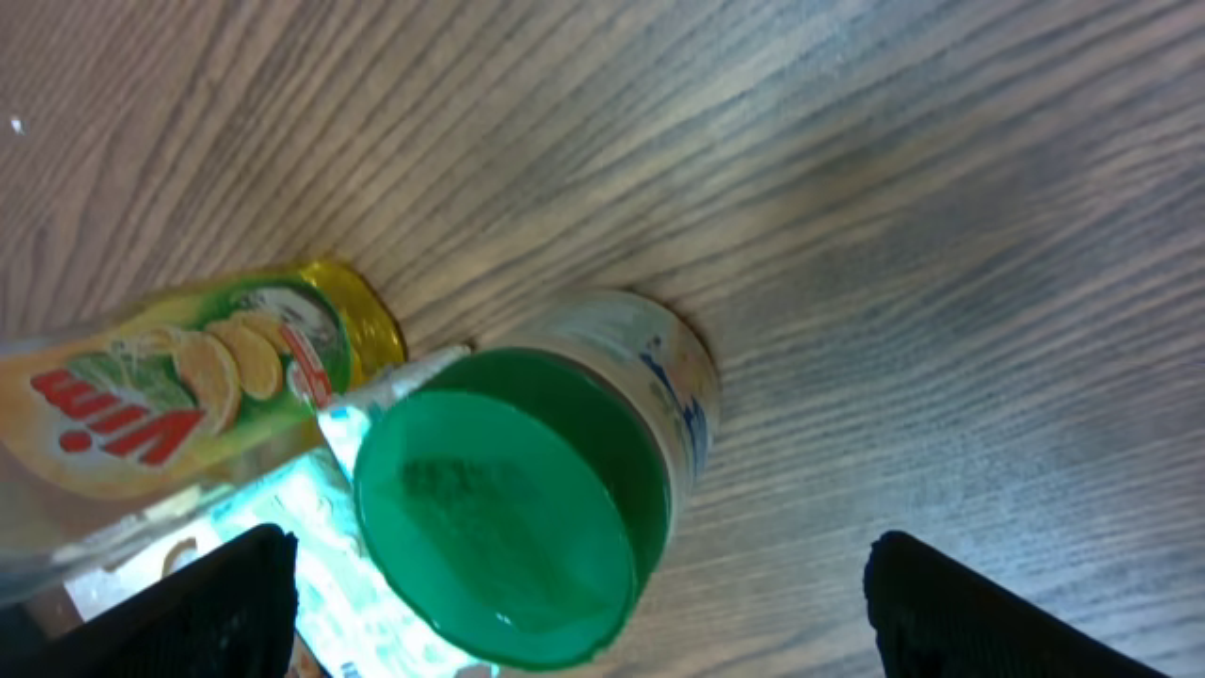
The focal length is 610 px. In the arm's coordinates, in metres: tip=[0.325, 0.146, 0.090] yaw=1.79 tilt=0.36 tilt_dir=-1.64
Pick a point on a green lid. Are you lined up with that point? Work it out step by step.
Green lid: pixel (509, 500)
Spot straight below the gripper: (638, 483)
Error right in the picture ≈ -0.025 m
Error up in the picture ≈ -0.005 m
Picture right, in the arm's axes = (cos(yaw), sin(yaw)) = (cos(1.79), sin(1.79)) = (-0.217, 0.976)
Picture up, in the arm's axes = (-sin(yaw), cos(yaw)) = (-0.976, -0.217)
Move = error right × picture right + error up × picture up = -0.025 × (-0.217, 0.976) + (-0.005) × (-0.976, -0.217) = (0.010, -0.023) m
Goal = tip + move = (0.325, 0.146) + (0.010, -0.023) = (0.335, 0.123) m
Length of the move = √(0.010² + (-0.023)²) = 0.025 m
Lined up (within 0.02 m)? 0.025 ≥ 0.02, so no
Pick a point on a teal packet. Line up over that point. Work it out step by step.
Teal packet: pixel (336, 558)
Spot straight below the gripper: (638, 483)
Error right in the picture ≈ -0.136 m
Error up in the picture ≈ -0.096 m
Picture right, in the arm's axes = (cos(yaw), sin(yaw)) = (cos(1.79), sin(1.79)) = (-0.217, 0.976)
Picture up, in the arm's axes = (-sin(yaw), cos(yaw)) = (-0.976, -0.217)
Move = error right × picture right + error up × picture up = -0.136 × (-0.217, 0.976) + (-0.096) × (-0.976, -0.217) = (0.123, -0.112) m
Goal = tip + move = (0.325, 0.146) + (0.123, -0.112) = (0.448, 0.034) m
Length of the move = √(0.123² + (-0.112)²) = 0.166 m
Lined up before moving (within 0.02 m)? 0.166 ≥ 0.02, so no
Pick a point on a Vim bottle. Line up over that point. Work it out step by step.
Vim bottle: pixel (168, 385)
Spot straight below the gripper: (638, 483)
Error right in the picture ≈ -0.122 m
Error up in the picture ≈ 0.003 m
Picture right, in the arm's axes = (cos(yaw), sin(yaw)) = (cos(1.79), sin(1.79)) = (-0.217, 0.976)
Picture up, in the arm's axes = (-sin(yaw), cos(yaw)) = (-0.976, -0.217)
Move = error right × picture right + error up × picture up = -0.122 × (-0.217, 0.976) + 0.003 × (-0.976, -0.217) = (0.024, -0.120) m
Goal = tip + move = (0.325, 0.146) + (0.024, -0.120) = (0.349, 0.026) m
Length of the move = √(0.024² + (-0.120)²) = 0.122 m
Lined up before moving (within 0.02 m)? 0.122 ≥ 0.02, so no
